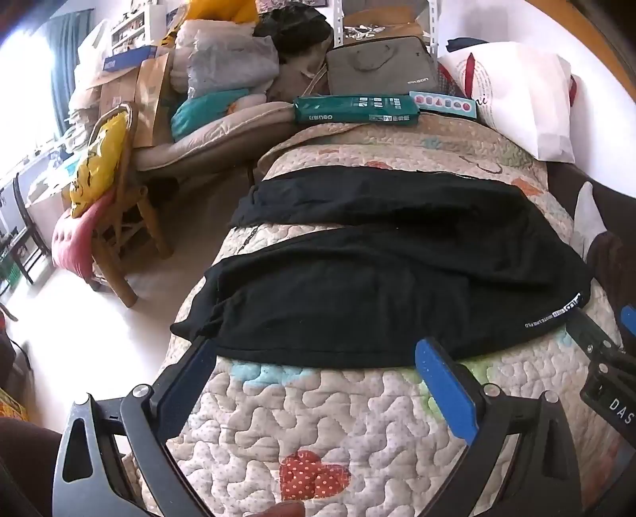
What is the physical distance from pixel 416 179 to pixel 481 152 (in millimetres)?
371

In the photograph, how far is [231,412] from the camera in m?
0.152

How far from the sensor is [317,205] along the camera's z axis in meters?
0.314

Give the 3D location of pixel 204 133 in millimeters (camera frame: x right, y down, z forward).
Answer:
(-292, -350, 522)

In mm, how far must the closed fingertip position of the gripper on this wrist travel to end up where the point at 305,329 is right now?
69

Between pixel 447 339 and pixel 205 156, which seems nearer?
pixel 447 339

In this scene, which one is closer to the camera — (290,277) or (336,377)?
(336,377)

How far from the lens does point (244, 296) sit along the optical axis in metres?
0.232

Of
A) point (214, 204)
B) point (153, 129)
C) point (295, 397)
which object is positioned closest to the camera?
point (295, 397)

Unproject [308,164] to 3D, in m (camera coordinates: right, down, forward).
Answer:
(-0.015, -0.202, 0.452)

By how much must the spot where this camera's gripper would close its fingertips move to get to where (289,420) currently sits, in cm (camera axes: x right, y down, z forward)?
(-1.9, 7.2, 1.6)

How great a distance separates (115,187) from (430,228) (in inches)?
32.53

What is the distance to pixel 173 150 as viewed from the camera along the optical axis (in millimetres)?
550

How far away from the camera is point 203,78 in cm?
50.0

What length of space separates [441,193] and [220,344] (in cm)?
30.8

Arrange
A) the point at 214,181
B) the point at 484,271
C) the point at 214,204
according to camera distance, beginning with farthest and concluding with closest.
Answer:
the point at 214,181 → the point at 214,204 → the point at 484,271

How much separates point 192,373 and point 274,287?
6.04 inches

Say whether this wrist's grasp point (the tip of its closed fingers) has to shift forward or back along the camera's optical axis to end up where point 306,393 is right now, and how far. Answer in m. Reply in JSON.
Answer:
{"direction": "forward", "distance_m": 0.032}

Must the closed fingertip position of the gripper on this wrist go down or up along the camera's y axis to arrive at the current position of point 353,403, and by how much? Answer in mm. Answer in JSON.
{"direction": "down", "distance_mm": 62}

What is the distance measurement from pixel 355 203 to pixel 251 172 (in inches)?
22.54

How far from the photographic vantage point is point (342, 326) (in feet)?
0.651

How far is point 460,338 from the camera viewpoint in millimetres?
175

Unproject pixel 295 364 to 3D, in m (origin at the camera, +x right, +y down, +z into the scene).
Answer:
(-0.015, 0.074, 0.177)

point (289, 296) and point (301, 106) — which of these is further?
point (301, 106)

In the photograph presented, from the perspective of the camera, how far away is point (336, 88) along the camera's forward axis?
0.698 metres

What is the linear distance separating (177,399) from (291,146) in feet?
1.968

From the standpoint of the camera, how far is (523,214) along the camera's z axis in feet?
0.941
